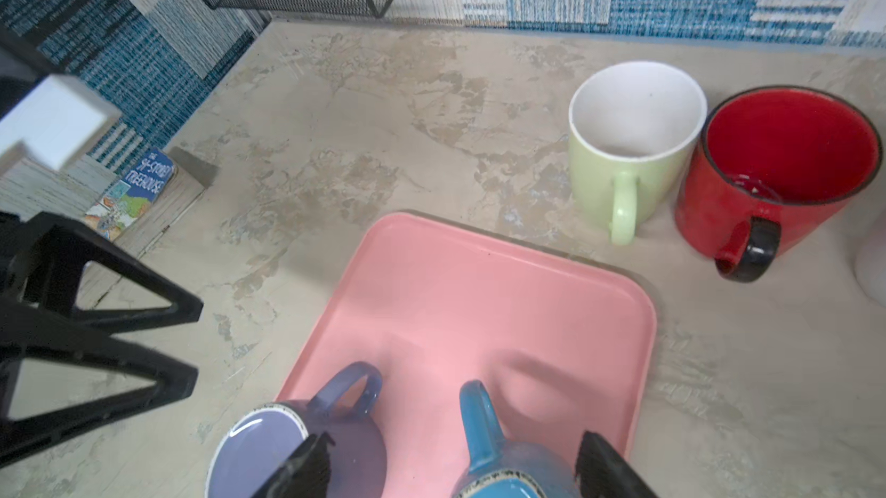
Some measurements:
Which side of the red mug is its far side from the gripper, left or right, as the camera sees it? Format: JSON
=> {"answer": "right"}
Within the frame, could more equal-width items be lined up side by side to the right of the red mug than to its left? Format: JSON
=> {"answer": "no"}
